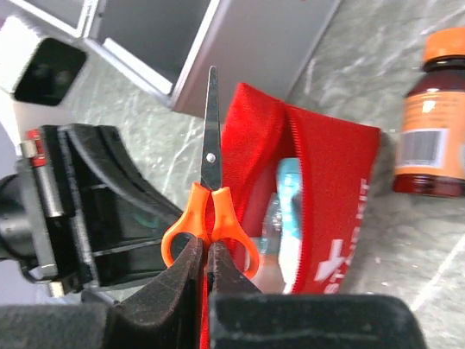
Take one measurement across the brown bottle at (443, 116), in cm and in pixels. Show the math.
True size ≈ 10.0 cm
Opposite edges: (431, 195), (457, 27)
Apparent size = √((457 - 431)² + (195 - 27)²) = 170 px
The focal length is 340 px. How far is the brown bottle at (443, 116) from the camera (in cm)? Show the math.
Depth = focal length · true size / apparent size = 340 · 10.0 / 170 = 20.0 cm
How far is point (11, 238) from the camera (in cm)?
21.1
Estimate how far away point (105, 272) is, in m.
0.205
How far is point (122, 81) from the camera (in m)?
0.485
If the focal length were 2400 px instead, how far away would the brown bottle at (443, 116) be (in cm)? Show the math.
Depth = focal length · true size / apparent size = 2400 · 10.0 / 170 = 141.2 cm
